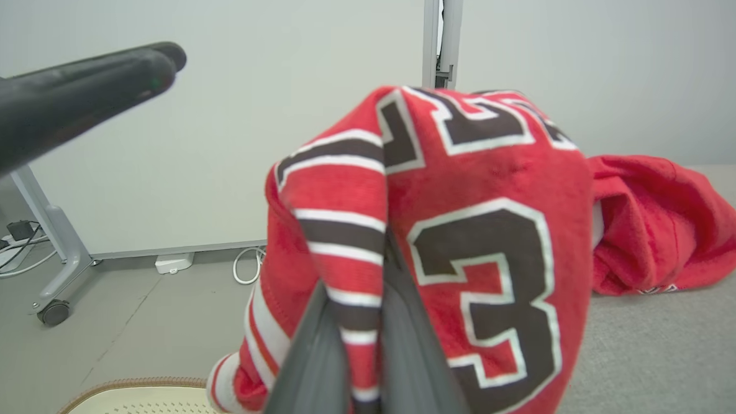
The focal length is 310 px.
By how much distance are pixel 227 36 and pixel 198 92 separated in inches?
5.37

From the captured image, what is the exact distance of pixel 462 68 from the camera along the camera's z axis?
2.212 feet

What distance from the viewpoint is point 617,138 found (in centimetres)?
77.6

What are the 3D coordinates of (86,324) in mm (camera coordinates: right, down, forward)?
(-700, 292, 722)

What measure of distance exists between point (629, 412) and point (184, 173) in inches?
34.11

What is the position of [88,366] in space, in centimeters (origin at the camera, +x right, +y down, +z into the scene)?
(-60.2, 34.3, 62.2)

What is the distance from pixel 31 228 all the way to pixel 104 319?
0.694m

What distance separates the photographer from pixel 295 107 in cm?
69.2

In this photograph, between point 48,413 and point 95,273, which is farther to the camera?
point 95,273

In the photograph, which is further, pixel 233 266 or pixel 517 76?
pixel 233 266

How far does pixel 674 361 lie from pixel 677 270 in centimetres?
7.9

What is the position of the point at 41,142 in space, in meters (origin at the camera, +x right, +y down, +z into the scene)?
(-0.117, -0.023, 0.103)

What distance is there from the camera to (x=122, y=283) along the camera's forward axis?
0.847 m

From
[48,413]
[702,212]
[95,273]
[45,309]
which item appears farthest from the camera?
[95,273]

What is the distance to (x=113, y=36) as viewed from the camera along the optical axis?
0.592 meters

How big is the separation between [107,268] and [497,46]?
1.234 m

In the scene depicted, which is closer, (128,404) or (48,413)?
(128,404)

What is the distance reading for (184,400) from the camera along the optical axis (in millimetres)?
442

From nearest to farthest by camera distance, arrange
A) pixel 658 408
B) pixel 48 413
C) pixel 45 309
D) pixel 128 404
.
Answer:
pixel 658 408, pixel 128 404, pixel 48 413, pixel 45 309

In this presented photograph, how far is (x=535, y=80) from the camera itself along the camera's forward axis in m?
0.693

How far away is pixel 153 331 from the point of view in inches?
27.61

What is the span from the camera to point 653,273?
22.9 centimetres

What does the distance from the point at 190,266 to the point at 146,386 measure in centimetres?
51.7
